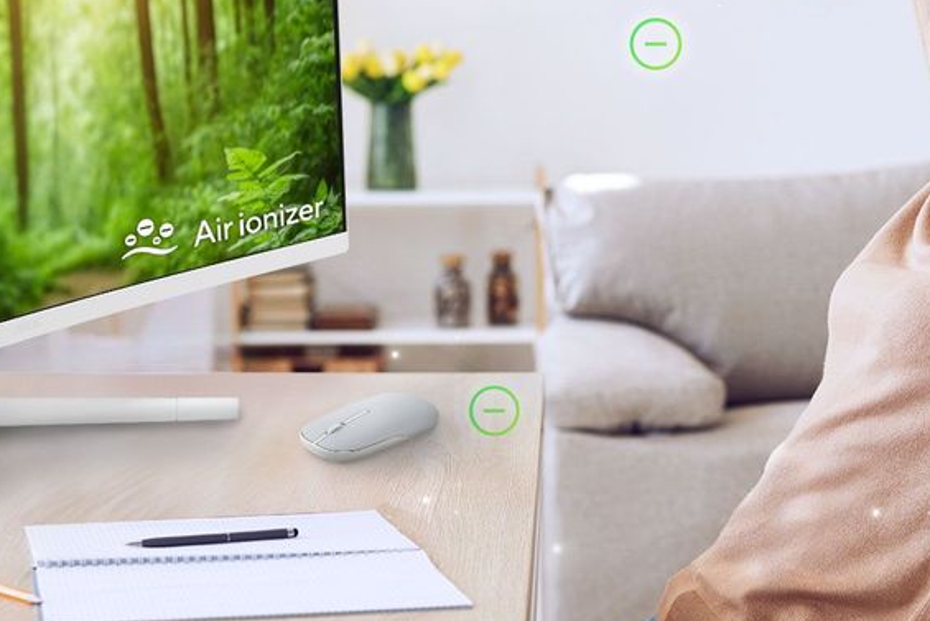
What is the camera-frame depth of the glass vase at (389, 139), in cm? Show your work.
Edge pixels: (393, 101), (393, 192)
Actual span across the view ≈ 18.9 cm
Span in pixels = 192 - 101 = 91 px
Focal length ≈ 1660 px
Depth = focal length × actual span / span in pixels = 1660 × 18.9 / 91 = 344.8 cm
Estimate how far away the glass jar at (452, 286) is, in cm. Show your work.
Edge pixels: (452, 253), (452, 329)
Actual span across the view ≈ 16.0 cm
Span in pixels = 329 - 253 = 76 px
Depth = focal length × actual span / span in pixels = 1660 × 16.0 / 76 = 349.5 cm
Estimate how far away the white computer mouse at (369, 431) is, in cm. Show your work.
Edge pixels: (306, 450), (432, 403)
Actual span across the view ≈ 9.9 cm
Span in pixels = √((432 - 306)² + (450 - 403)²) = 134 px
Depth = focal length × actual span / span in pixels = 1660 × 9.9 / 134 = 122.6 cm
